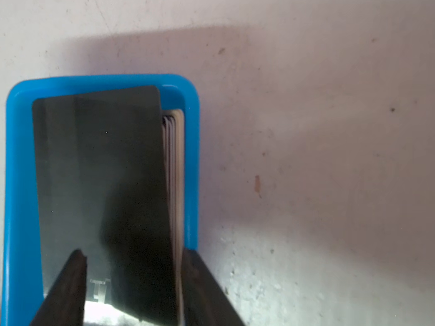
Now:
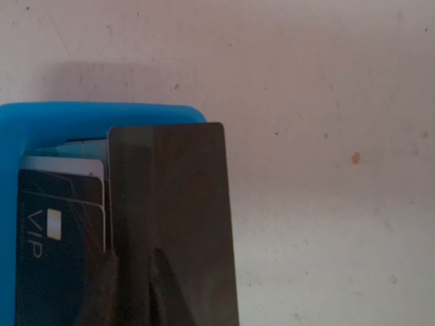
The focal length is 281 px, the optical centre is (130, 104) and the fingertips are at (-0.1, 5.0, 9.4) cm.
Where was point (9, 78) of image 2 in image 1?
[64, 59]
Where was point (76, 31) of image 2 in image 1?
[115, 7]
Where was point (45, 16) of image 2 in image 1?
out of view
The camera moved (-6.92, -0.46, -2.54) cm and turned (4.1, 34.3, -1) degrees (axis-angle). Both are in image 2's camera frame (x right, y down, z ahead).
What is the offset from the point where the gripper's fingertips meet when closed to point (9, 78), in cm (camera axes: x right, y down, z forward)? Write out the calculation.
In image 1: (64, 59)
Lens distortion: small
Corrected for the turn = (64, 59) rotated by (-4.1, -34.3, 1) degrees = (-173, 62)
Disparity in x = -173 − 9 = -182 px
Pixels from centre = -173 − 130 = -303 px
Depth = (focal length × move right − pixels from centre × move ahead) / disparity = (281 × (-6.92) − (-303) × (-2.54)) / (-182) = (-1944.52 − 769.62) / (-182) = -2714.14 / (-182) = 14.9 cm
Right of the camera = (x − centre x) × depth / focal length = (9 − 130) × 14.9 / 281 = -6.4 cm
Down from the camera = (y − centre y) × depth / focal length = (78 − 104) × 14.9 / 281 = -1.4 cm
Offset = (right, down, depth) − fingertips = (-6.4, -1.4, 14.9) − (-0.1, 5.0, 9.4) = (-6.3, -6.4, 5.5) cm
Between the fingers? no
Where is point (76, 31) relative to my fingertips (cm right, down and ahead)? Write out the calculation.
In image 1: (115, 7)
Lens distortion: small
Corrected for the turn = (115, 7) rotated by (-4.1, -34.3, 1) degrees = (-79, 7)
Disparity in x = -79 − 76 = -155 px
Pixels from centre = -79 − 130 = -209 px
Depth = (focal length × move right − pixels from centre × move ahead) / disparity = (281 × (-6.92) − (-209) × (-2.54)) / (-155) = (-1944.52 − 530.86) / (-155) = -2475.38 / (-155) = 16.0 cm
Right of the camera ≈ -3.0 cm
Down from the camera ≈ -3.9 cm
Offset = (right, down, depth) − fingertips = (-3.0, -3.9, 16.0) − (-0.1, 5.0, 9.4) = (-2.9, -8.9, 6.6) cm
Between the fingers? no
